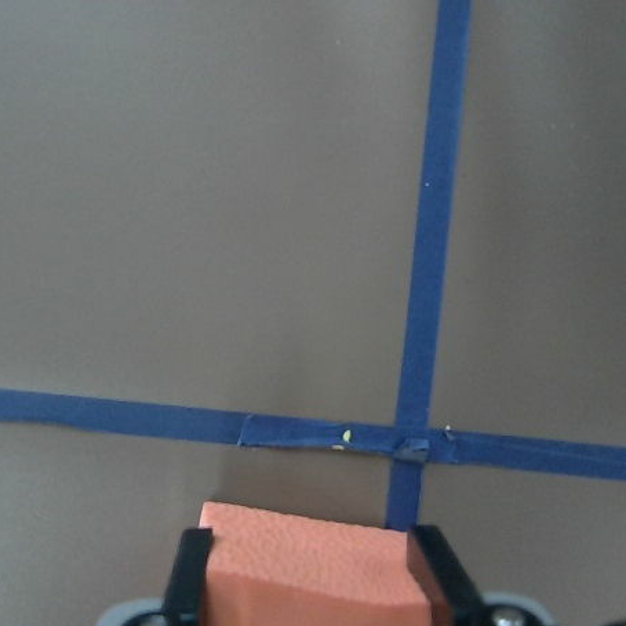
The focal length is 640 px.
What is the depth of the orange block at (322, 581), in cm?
13.8
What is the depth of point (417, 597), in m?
0.13
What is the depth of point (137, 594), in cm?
18.1
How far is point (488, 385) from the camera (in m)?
0.19
